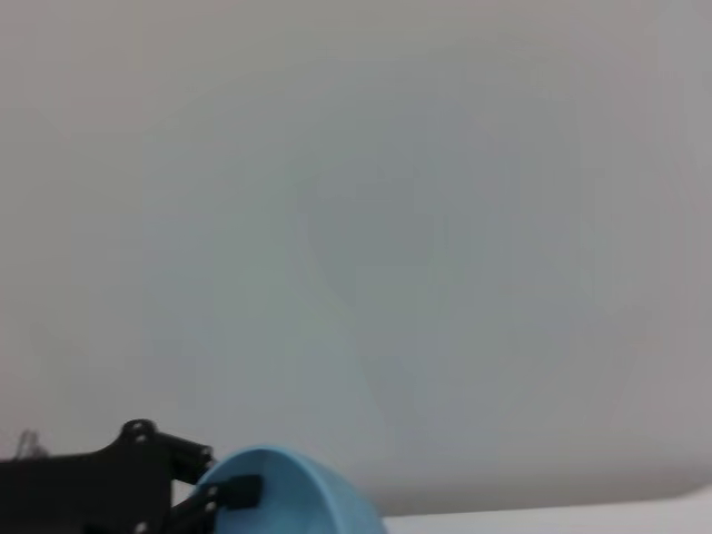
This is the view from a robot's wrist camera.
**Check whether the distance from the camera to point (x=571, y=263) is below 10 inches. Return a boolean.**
false

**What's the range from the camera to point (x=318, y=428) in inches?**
24.2 inches

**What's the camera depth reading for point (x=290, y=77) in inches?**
17.4 inches

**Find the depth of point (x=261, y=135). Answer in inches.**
18.6 inches

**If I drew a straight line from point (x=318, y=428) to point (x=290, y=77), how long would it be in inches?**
12.7 inches

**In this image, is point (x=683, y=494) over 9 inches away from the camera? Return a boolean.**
true

